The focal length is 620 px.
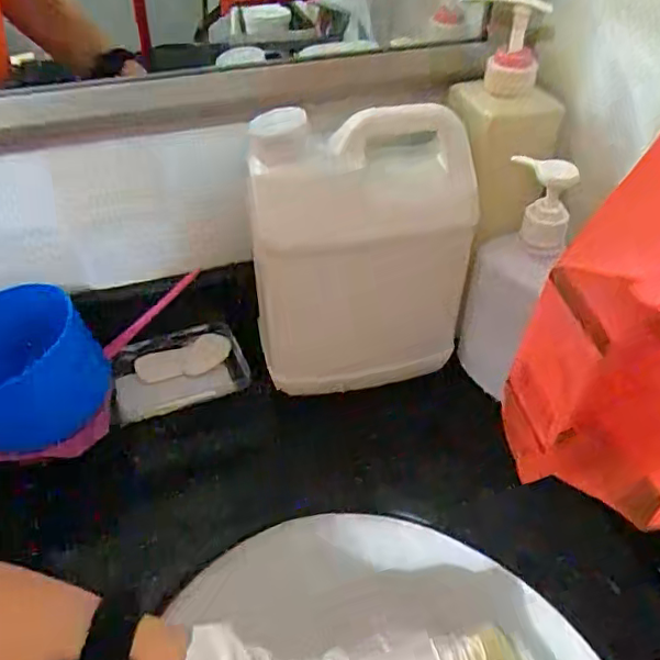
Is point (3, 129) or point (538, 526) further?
point (538, 526)

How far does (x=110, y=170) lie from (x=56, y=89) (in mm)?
82

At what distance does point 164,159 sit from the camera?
1.564 ft

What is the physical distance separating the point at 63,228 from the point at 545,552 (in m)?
0.473

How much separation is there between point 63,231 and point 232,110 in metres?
0.165

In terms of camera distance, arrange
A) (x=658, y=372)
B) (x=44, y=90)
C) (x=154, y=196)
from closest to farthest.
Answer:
(x=658, y=372), (x=44, y=90), (x=154, y=196)

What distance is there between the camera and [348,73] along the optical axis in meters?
0.431

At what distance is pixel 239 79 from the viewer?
42.4cm

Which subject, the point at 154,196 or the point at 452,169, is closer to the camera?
the point at 452,169

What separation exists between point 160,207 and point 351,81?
18.7 cm

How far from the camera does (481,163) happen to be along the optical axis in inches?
17.92

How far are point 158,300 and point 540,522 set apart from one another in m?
0.370

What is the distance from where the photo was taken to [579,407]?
21.9 cm

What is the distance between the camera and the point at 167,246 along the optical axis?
542 mm

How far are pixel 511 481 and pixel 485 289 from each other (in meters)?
0.171

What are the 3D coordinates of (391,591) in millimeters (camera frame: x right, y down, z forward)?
(49, 206, 496)

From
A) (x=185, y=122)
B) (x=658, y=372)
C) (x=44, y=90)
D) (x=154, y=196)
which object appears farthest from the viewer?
(x=154, y=196)

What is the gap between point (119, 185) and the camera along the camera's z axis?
0.484 metres

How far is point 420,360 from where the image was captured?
19.69 inches

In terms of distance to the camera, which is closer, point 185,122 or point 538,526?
point 185,122

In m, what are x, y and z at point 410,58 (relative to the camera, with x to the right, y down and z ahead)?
(0.058, -0.196, 0.444)

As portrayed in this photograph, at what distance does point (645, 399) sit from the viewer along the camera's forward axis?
0.195 meters

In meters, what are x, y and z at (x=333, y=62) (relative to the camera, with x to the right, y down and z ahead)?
(0.002, -0.186, 0.428)
